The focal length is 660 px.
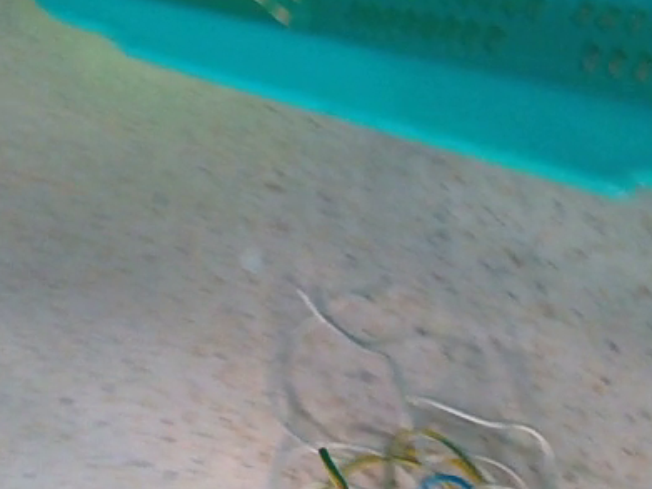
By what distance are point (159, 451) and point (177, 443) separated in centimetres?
1.0

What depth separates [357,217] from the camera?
0.836 ft

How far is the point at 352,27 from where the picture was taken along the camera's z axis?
0.903 feet

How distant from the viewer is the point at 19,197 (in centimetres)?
36.3

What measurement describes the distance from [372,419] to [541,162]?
0.453 feet

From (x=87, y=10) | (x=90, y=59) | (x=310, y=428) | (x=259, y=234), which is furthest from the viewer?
(x=90, y=59)

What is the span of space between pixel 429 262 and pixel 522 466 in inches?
3.03

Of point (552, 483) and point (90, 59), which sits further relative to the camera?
point (90, 59)

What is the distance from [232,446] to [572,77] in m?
0.184

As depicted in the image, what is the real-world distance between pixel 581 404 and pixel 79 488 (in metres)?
0.218

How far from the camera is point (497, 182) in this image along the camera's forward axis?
0.758ft

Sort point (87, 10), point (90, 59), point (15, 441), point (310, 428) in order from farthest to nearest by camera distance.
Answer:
point (90, 59)
point (15, 441)
point (310, 428)
point (87, 10)

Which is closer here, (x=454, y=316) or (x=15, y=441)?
(x=454, y=316)

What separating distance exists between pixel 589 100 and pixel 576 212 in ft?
0.355

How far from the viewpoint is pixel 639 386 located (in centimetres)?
19.0

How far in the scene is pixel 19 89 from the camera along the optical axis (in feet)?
1.275

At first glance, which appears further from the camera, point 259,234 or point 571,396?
point 259,234

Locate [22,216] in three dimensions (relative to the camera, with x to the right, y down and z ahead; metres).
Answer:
(-0.163, -0.015, 0.357)

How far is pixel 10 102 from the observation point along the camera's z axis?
1.277ft

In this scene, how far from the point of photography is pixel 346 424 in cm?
23.3

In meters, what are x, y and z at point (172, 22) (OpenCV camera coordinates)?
(-0.039, -0.056, 0.173)

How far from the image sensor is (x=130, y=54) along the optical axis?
18.1cm

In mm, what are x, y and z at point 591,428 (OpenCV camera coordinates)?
(81, 56, 193)
